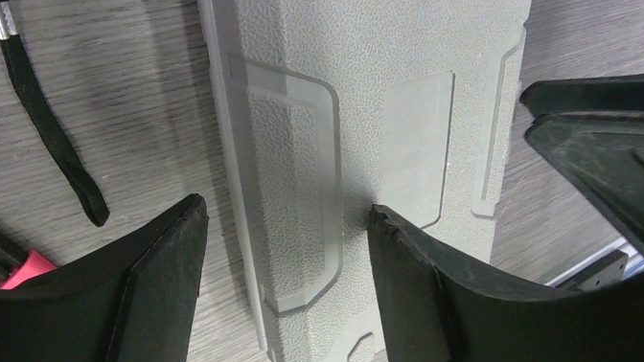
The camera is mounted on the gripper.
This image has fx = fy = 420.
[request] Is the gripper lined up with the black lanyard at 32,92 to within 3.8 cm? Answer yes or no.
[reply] No.
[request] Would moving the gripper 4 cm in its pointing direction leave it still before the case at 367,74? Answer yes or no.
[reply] No.
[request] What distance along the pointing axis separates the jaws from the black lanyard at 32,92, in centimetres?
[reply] About 1.5 cm.
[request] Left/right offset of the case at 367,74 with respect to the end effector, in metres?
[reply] Right 0.026 m.
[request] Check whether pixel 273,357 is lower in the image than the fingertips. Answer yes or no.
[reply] Yes.
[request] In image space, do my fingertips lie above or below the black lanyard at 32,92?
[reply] Below.
